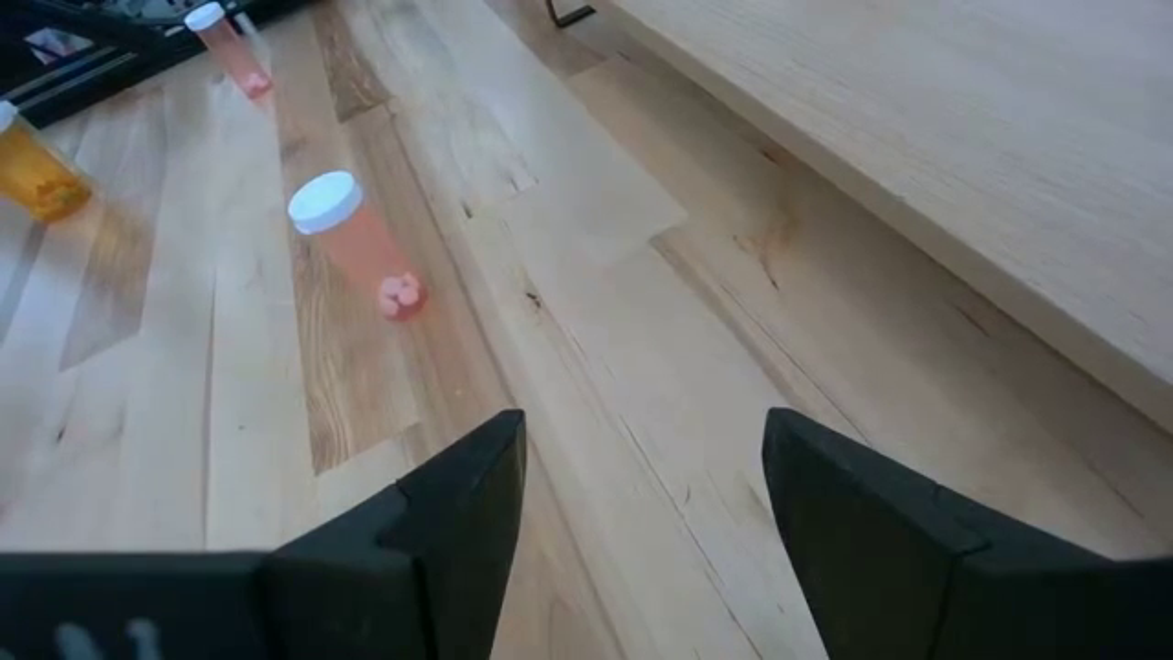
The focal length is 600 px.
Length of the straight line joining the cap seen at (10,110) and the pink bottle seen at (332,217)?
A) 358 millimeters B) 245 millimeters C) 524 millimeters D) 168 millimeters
A)
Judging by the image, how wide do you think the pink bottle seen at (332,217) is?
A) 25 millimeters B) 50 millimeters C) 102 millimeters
A)
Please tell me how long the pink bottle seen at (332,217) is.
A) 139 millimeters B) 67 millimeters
B)
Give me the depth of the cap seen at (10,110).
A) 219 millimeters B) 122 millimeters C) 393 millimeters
C)
